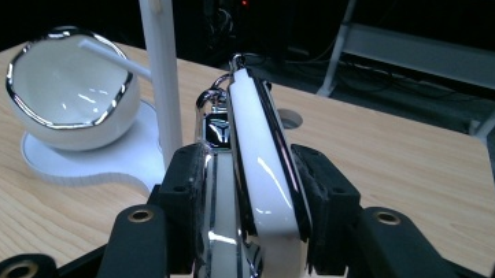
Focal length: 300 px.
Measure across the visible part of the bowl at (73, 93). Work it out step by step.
Actual span: about 12.7 cm
Edges: (43, 36), (104, 145)
Apparent span = sqrt((104 - 43)^2 + (145 - 36)^2) = 125 px
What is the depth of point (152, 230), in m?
0.065
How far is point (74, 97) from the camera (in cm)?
36.5
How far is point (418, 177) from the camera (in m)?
0.340
